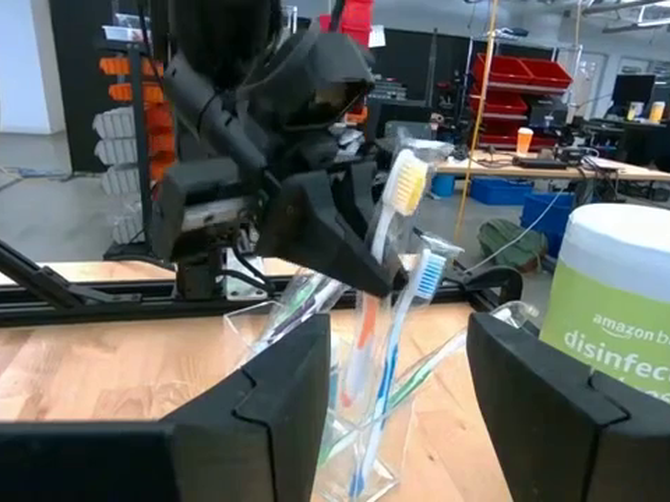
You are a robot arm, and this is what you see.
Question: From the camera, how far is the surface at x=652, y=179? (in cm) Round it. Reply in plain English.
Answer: The surface at x=652, y=179 has a depth from the camera of 249 cm.

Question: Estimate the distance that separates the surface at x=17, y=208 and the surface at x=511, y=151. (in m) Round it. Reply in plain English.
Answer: In the real scene, the surface at x=17, y=208 and the surface at x=511, y=151 are separated by 3.59 m, point to point.

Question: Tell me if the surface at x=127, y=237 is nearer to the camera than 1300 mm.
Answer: no

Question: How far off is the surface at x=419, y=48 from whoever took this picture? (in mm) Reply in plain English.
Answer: From the viewpoint of this photo, the surface at x=419, y=48 is 4580 mm away.

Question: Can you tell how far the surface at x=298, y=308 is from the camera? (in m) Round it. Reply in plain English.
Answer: Looking through the camera, the surface at x=298, y=308 is about 0.38 m away.

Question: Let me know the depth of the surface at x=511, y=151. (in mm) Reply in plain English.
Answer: From the lens, the surface at x=511, y=151 is about 2759 mm away.

